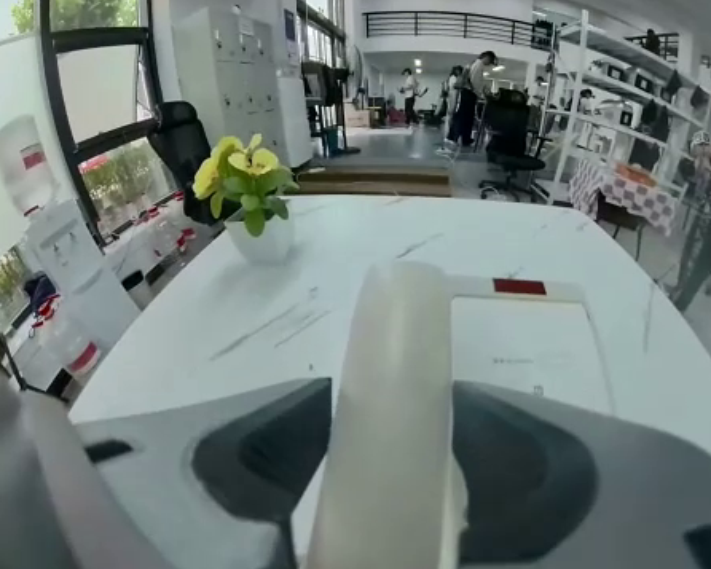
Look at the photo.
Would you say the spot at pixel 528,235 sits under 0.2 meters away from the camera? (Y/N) N
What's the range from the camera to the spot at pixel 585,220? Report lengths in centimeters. 33.1 centimeters
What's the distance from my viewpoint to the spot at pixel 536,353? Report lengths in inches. 4.4 inches
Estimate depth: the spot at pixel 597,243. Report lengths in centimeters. 27.7 centimeters
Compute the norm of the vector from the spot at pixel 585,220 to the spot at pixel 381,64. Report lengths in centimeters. 546.0 centimeters
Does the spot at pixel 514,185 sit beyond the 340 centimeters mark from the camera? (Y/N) N
